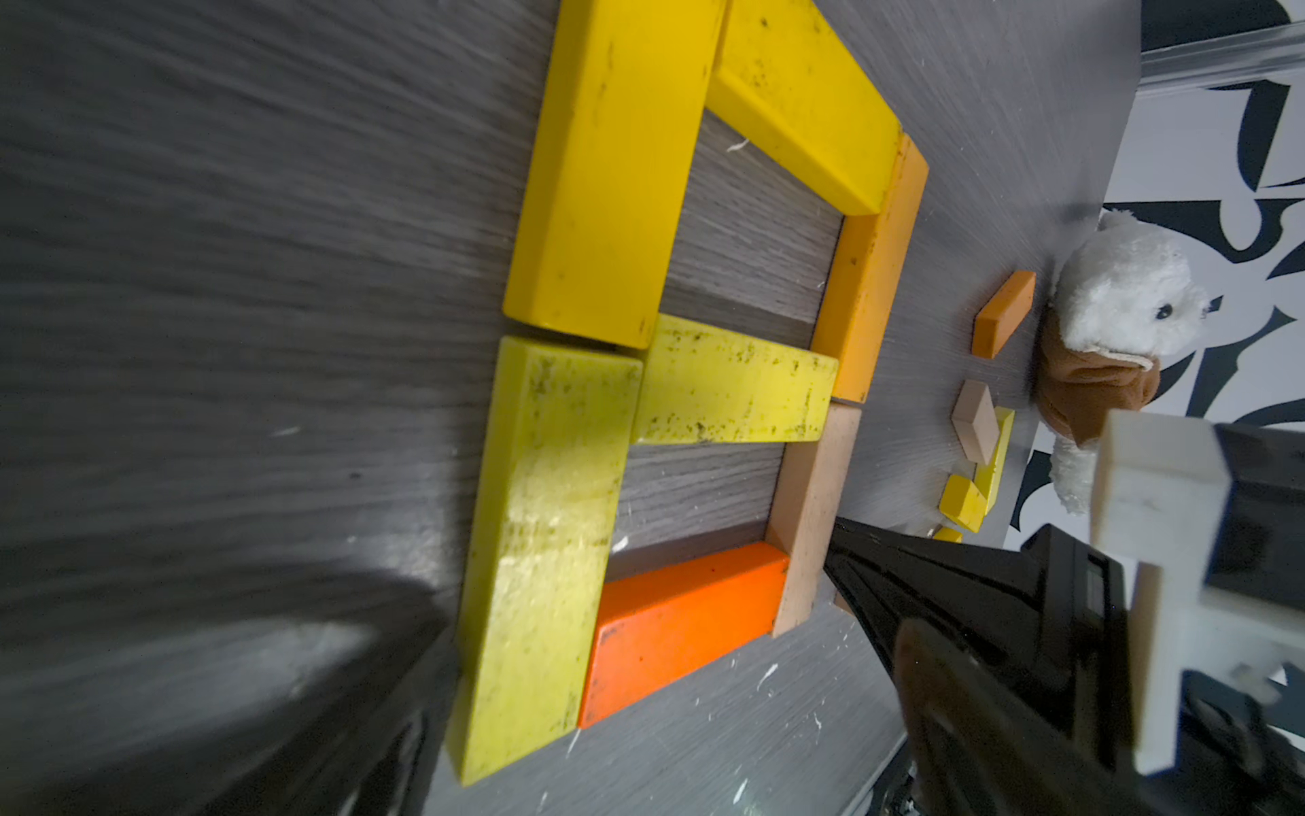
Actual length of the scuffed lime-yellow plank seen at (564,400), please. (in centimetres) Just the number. 8.9
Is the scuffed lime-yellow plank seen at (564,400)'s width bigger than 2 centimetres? Yes.
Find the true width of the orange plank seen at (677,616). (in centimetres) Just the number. 3.5
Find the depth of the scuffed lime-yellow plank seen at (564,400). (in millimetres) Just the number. 91
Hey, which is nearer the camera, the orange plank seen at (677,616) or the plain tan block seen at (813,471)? orange plank
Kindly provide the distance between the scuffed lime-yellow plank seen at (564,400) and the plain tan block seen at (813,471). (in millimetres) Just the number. 113
